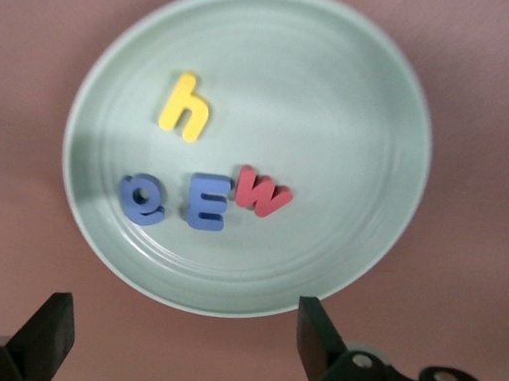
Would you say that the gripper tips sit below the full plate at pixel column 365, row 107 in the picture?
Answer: yes
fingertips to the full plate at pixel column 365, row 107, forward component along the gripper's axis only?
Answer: ~0.056 m
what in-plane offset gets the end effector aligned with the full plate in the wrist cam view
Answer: 0.097 m to the right, then 0.093 m up
